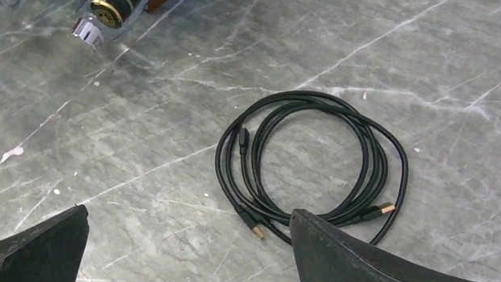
Q1. tool tip to the bottle at x=112, y=0, distance please
[cm]
A1. 20.0 centimeters

